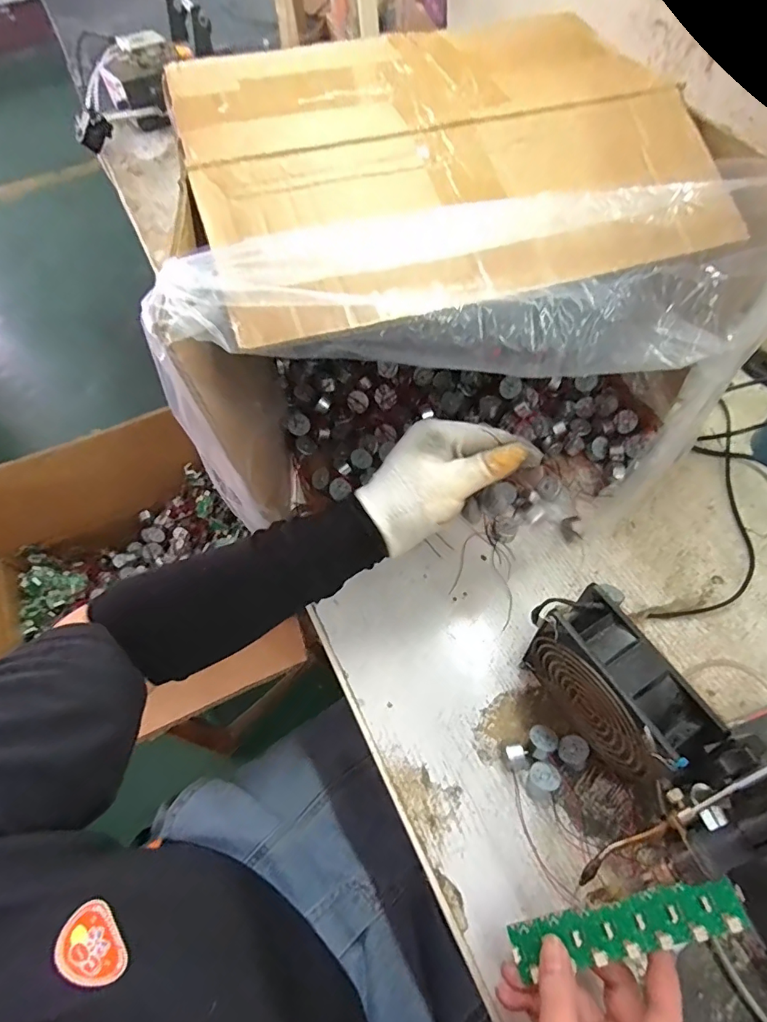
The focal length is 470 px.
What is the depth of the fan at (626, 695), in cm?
34.5
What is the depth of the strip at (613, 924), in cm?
28.3
